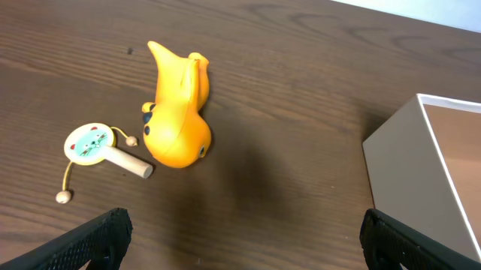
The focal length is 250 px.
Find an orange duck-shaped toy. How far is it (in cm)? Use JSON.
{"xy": [176, 127], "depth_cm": 22.7}
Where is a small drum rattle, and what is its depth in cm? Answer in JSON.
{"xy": [89, 147], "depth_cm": 26.3}
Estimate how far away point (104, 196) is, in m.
0.25
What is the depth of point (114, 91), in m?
0.32
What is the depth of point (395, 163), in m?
0.25
